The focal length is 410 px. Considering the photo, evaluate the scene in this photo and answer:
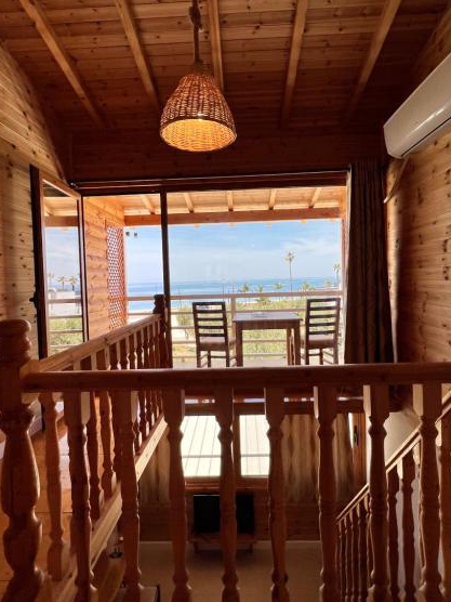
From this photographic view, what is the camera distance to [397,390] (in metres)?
3.92

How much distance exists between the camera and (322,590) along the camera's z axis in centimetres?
118

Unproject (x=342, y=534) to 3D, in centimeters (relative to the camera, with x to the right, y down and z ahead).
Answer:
(90, 179, 321)

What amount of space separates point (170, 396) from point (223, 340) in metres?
3.36

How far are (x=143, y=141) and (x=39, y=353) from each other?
225cm

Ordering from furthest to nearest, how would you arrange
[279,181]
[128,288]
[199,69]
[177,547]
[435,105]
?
[128,288], [279,181], [435,105], [199,69], [177,547]

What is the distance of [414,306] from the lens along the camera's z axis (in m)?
3.49

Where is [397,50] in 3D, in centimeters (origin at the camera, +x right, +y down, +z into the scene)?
(137, -199, 325)

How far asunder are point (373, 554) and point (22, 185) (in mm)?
3308

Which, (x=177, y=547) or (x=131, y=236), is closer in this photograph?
(x=177, y=547)

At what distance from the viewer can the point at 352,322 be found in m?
3.93

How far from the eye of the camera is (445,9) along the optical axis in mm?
2834

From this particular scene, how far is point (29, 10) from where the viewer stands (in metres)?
2.74

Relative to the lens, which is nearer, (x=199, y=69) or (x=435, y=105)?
(x=199, y=69)

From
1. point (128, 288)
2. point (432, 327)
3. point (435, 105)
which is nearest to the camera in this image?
point (435, 105)

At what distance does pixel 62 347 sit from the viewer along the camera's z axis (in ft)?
12.7

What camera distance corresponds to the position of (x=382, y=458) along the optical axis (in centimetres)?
119

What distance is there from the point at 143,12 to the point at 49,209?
1959 mm

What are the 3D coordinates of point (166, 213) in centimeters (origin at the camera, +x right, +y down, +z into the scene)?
(-61, -90, 427)

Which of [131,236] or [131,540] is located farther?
[131,236]

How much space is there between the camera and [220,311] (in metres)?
4.38

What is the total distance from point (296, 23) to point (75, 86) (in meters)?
1.87

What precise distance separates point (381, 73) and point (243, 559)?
16.4 ft
